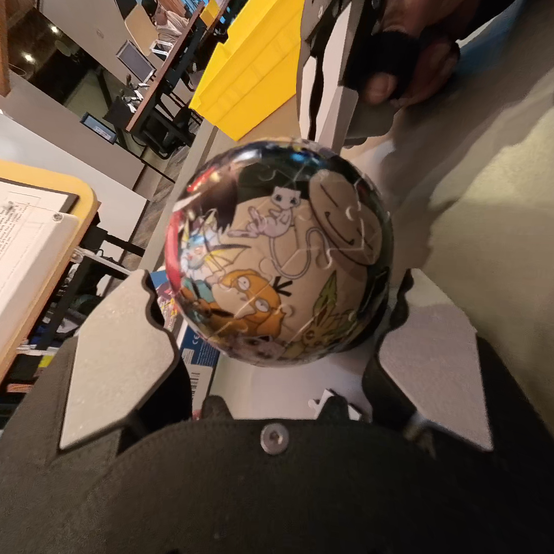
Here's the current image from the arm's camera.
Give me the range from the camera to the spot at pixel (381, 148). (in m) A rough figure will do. 0.22 m
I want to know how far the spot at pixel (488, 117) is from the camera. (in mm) 162 mm
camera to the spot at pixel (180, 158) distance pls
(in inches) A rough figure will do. 173 in
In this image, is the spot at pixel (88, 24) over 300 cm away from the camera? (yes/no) Yes
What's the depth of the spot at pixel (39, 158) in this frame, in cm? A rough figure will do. 345 cm
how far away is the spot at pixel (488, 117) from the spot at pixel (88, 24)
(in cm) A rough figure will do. 802 cm
